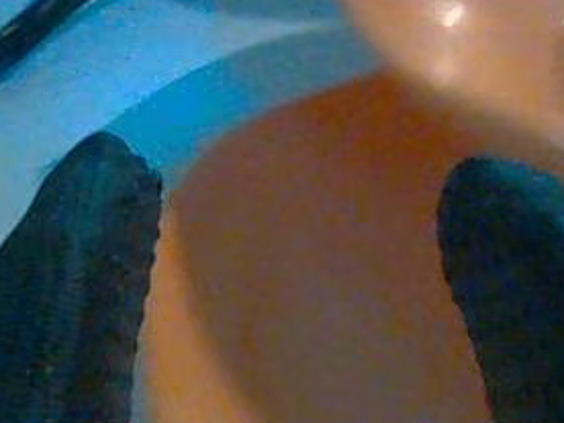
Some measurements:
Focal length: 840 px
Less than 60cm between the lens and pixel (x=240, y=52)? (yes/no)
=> yes
